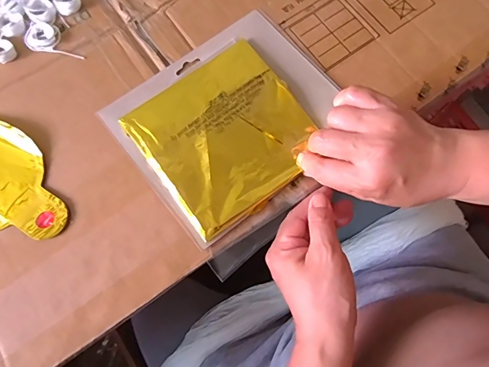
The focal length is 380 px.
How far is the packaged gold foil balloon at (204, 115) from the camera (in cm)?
35.8
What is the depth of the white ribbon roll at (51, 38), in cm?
39.1
